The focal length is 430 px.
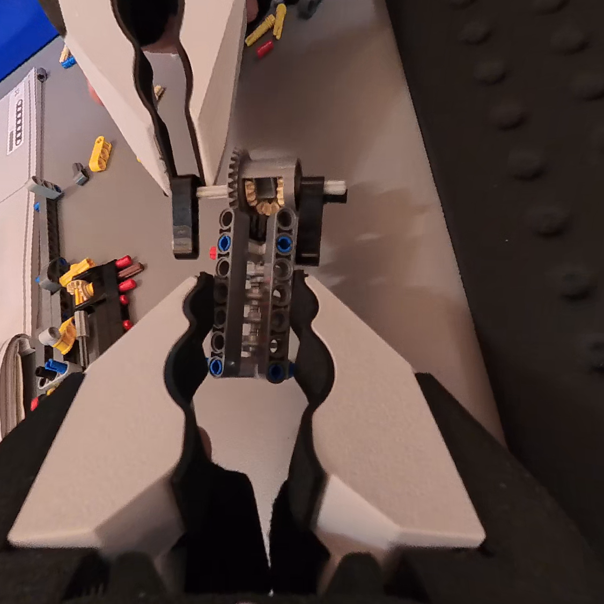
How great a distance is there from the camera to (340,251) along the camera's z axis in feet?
0.625

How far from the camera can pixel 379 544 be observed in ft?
0.208

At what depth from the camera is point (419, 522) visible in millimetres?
66

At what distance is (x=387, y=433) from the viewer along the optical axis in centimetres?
8.2

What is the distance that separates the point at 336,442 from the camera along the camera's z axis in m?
0.078

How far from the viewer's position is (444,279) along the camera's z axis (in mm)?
170

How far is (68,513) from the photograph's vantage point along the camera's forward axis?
0.197 ft

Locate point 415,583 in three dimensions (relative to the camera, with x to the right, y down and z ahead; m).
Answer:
(0.015, 0.040, 0.060)

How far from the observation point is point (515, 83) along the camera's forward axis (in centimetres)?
16.6

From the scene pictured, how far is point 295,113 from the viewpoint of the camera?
23.1cm
